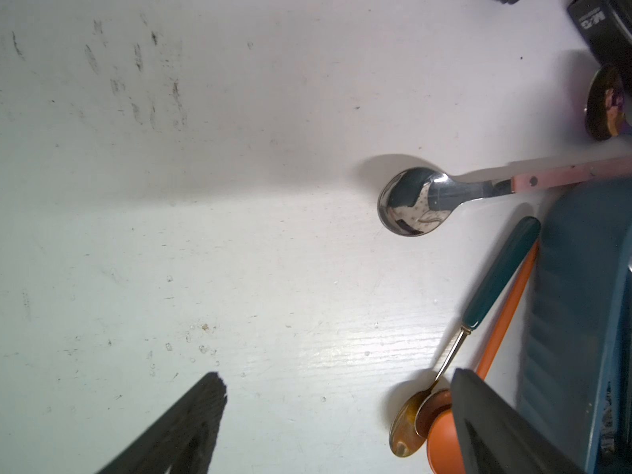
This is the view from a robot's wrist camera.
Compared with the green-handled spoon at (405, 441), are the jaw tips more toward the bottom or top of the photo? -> top
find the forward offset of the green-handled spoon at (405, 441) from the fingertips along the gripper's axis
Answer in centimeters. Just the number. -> 5.0
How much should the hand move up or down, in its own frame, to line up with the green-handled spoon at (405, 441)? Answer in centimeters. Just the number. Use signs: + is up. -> -13.2
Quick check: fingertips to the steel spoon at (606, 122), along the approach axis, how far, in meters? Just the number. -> 0.124
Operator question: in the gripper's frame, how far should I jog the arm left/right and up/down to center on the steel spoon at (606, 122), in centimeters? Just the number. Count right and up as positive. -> [17.3, 7.0]
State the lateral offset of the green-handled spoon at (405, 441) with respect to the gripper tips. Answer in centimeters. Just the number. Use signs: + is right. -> 4.7
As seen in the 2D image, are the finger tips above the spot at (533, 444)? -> yes
